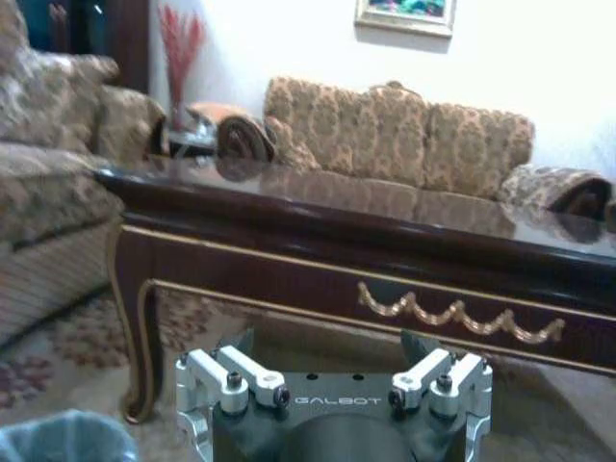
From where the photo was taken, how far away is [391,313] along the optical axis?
0.729m

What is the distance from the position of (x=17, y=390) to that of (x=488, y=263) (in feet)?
4.182

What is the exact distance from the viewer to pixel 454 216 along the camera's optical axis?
842 mm

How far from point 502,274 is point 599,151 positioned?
9.040 feet

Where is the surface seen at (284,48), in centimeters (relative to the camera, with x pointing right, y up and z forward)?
(-24.2, 119.5, 271.4)

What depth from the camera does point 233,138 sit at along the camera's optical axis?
1.937m

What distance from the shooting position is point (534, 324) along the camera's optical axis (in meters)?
0.700

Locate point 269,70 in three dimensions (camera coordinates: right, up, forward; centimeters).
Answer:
(-38.1, 106.7, 275.6)

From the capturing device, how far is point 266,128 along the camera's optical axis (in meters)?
2.043

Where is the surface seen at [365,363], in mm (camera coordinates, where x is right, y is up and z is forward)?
(209, -387, 1232)

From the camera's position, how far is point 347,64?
8.790 feet

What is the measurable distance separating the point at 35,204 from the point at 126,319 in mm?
471

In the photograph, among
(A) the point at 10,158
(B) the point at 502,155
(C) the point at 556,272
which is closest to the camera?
(C) the point at 556,272

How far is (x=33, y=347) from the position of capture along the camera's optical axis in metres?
1.045

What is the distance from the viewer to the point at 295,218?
69.2 cm

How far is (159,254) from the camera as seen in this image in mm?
764

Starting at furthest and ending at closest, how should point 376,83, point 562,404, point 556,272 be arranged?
1. point 376,83
2. point 562,404
3. point 556,272

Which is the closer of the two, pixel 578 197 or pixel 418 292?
pixel 418 292

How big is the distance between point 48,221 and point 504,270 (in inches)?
52.17

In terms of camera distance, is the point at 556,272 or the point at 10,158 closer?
the point at 556,272

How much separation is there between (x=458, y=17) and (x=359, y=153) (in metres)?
1.188

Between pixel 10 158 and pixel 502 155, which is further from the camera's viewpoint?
pixel 502 155

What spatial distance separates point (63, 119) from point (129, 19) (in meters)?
1.651
